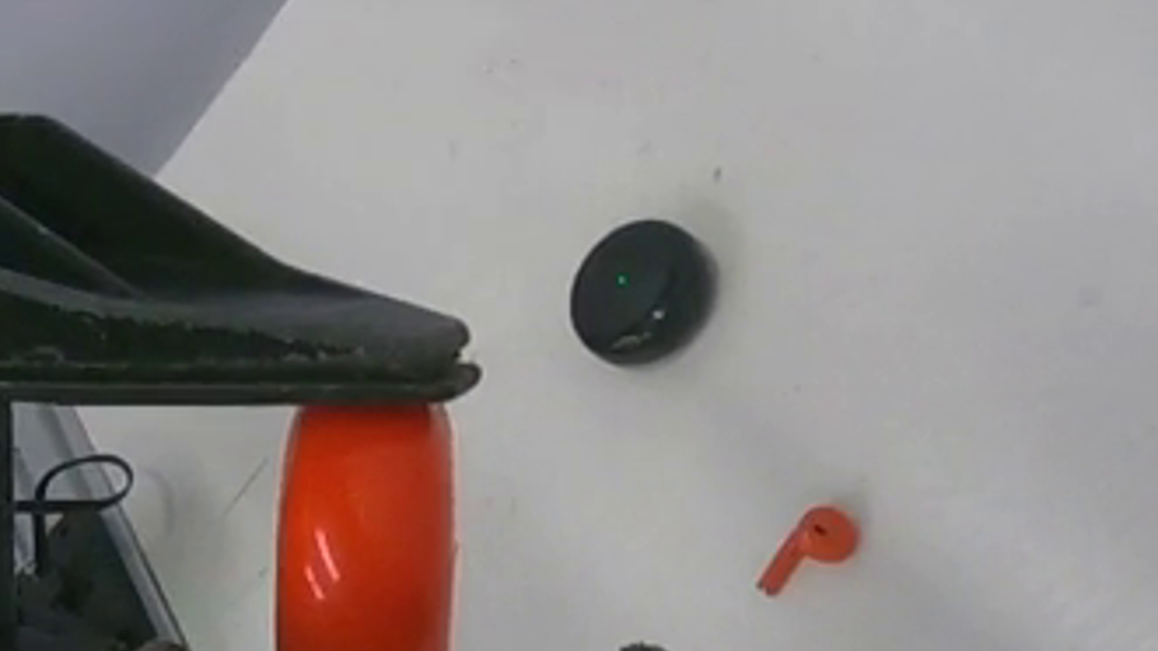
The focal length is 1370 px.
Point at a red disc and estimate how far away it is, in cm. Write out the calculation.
Pixel: (362, 586)
Edge pixels: (278, 588), (449, 588)
Size in pixels = 449 − 278 = 171 px
Actual size ≈ 1.9 cm
Distance from the camera = focal length × actual size / size in pixels = 1370 × 1.9 / 171 = 15.2 cm
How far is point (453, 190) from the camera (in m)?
0.54
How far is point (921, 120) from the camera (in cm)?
41.0
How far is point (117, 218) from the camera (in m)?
0.18
